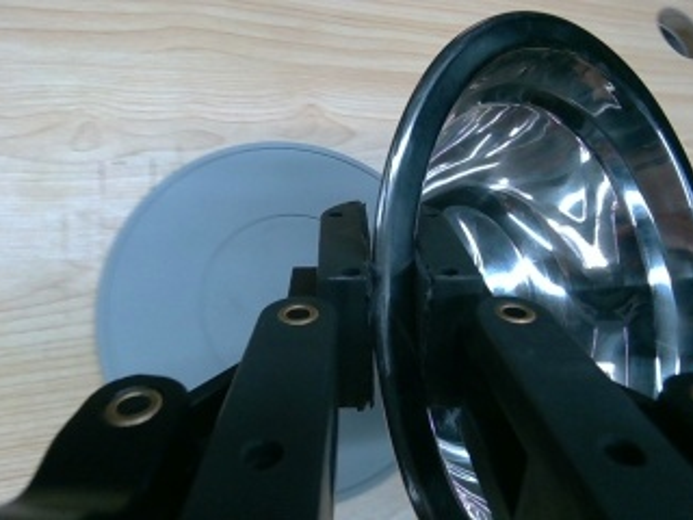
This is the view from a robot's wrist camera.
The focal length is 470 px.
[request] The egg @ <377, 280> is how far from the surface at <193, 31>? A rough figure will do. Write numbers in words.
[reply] no egg visible
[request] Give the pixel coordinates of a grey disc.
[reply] <206, 284>
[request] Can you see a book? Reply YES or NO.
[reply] NO
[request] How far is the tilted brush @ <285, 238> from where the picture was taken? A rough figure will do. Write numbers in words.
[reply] not found
